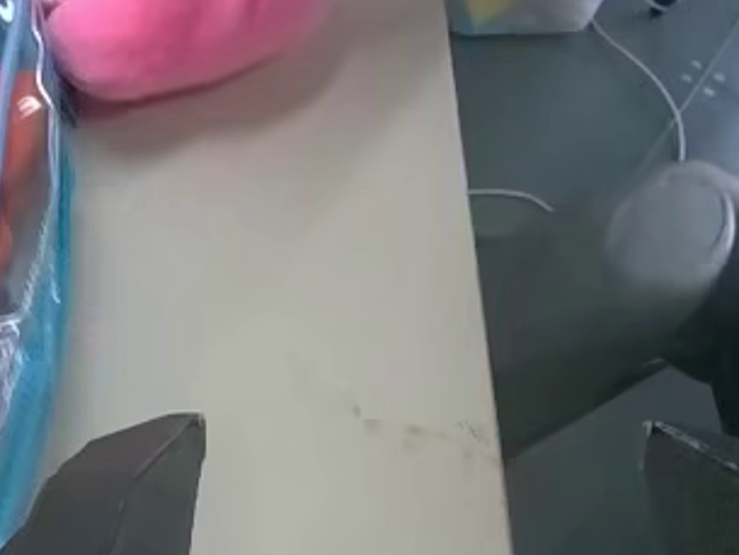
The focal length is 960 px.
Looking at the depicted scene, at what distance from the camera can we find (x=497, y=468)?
226 mm

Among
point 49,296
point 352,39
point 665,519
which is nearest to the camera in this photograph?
point 665,519

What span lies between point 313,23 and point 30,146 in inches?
4.34

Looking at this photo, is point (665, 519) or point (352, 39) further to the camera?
point (352, 39)

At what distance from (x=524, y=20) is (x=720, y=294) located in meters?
1.00

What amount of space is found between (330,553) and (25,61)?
0.447 ft

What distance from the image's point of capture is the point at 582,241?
448 millimetres

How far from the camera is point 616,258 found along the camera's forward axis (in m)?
0.43

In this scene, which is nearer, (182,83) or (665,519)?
(665,519)

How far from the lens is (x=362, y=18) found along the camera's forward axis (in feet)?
1.02

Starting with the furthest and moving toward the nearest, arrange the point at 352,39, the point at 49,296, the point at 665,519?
the point at 352,39, the point at 49,296, the point at 665,519

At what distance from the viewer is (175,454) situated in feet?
0.29

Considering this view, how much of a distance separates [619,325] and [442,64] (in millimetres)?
181

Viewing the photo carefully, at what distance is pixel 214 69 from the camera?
0.28m

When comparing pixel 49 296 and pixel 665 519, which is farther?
pixel 49 296

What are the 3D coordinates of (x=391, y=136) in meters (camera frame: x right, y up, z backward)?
(0.006, 0.040, -0.284)

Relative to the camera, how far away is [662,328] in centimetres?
43.0

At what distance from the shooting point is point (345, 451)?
222mm

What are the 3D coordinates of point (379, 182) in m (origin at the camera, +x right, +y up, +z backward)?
(0.003, 0.026, -0.273)

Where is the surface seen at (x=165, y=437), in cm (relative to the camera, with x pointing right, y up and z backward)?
(-1.9, -1.5, -9.0)

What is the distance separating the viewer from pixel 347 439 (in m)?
0.22
